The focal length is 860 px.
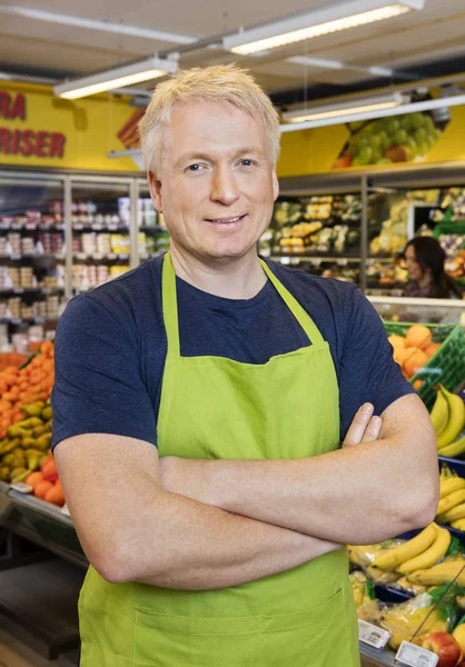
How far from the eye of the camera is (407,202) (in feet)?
27.1

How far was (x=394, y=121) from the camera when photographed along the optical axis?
8484 mm

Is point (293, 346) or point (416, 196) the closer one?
point (293, 346)

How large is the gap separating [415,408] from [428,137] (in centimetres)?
716

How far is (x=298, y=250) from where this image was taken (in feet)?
30.9

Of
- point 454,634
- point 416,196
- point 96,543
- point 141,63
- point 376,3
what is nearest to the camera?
point 96,543

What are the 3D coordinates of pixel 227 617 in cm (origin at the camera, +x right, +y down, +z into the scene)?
(-1, 48, 146)

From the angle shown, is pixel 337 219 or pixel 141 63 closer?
pixel 141 63

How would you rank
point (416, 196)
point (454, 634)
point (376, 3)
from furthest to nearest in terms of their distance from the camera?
1. point (416, 196)
2. point (376, 3)
3. point (454, 634)

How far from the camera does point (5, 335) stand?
8.46 metres

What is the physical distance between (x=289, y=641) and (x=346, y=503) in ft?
0.92

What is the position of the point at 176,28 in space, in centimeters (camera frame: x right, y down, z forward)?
(-46, -251, 708)

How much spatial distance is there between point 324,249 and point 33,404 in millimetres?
5320

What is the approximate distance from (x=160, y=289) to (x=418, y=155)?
23.8ft

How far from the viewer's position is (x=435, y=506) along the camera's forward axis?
1508 mm

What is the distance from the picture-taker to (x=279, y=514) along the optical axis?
1.40m

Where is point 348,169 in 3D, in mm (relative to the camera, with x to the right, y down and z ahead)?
(1171, -1653, 8672)

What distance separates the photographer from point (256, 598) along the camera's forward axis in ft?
4.81

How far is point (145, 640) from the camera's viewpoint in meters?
1.48

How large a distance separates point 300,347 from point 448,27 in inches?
246

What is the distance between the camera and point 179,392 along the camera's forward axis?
1.46 m

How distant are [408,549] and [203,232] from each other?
148 centimetres

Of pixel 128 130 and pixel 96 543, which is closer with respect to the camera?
pixel 96 543
